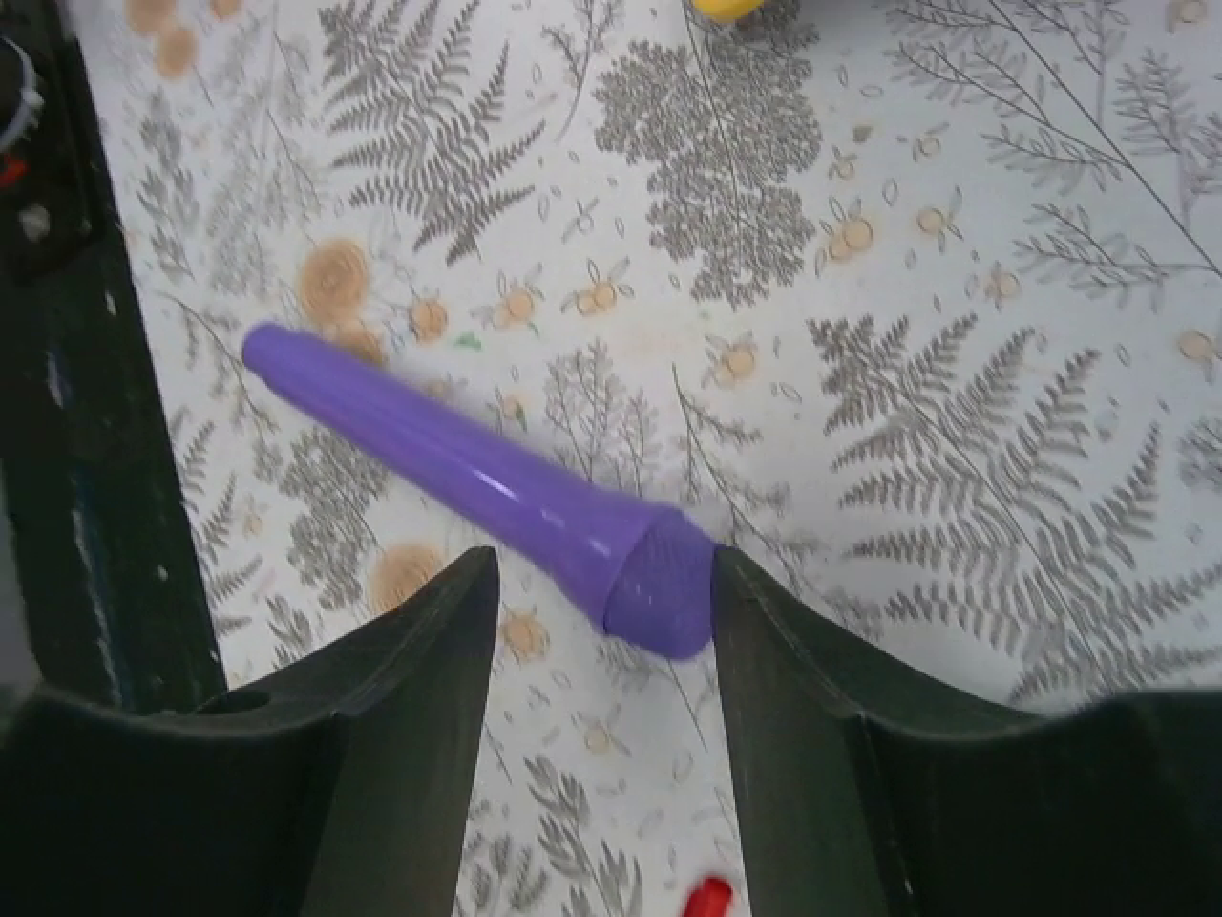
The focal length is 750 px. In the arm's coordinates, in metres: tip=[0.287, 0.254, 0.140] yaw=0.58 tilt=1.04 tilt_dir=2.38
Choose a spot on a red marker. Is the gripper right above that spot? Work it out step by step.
Red marker: pixel (715, 887)
Going straight down, the gripper lands at: (739, 564)
Gap right in the picture ≈ -0.011 m
Gap up in the picture ≈ -0.111 m
Picture right, in the arm's axes = (cos(yaw), sin(yaw)) = (cos(0.58), sin(0.58)) = (0.836, 0.548)
Picture up, in the arm's axes = (-sin(yaw), cos(yaw)) = (-0.548, 0.836)
Move = gap right × picture right + gap up × picture up = -0.011 × (0.836, 0.548) + (-0.111) × (-0.548, 0.836) = (0.052, -0.099) m
New position = tip + move = (0.287, 0.254) + (0.052, -0.099) = (0.339, 0.155) m
Distance to move = √(0.052² + (-0.099)²) = 0.112 m
Lined up (within 0.02 m)? 0.112 ≥ 0.02, so no
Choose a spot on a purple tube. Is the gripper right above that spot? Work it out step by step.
Purple tube: pixel (625, 554)
Going straight down, the gripper lands at: (739, 564)
Gap right in the picture ≈ -0.026 m
Gap up in the picture ≈ 0.003 m
Picture right, in the arm's axes = (cos(yaw), sin(yaw)) = (cos(0.58), sin(0.58)) = (0.836, 0.548)
Picture up, in the arm's axes = (-sin(yaw), cos(yaw)) = (-0.548, 0.836)
Move = gap right × picture right + gap up × picture up = -0.026 × (0.836, 0.548) + 0.003 × (-0.548, 0.836) = (-0.023, -0.012) m
New position = tip + move = (0.287, 0.254) + (-0.023, -0.012) = (0.264, 0.242) m
Distance to move = √((-0.023)² + (-0.012)²) = 0.026 m
Lined up (within 0.02 m)? 0.026 ≥ 0.02, so no
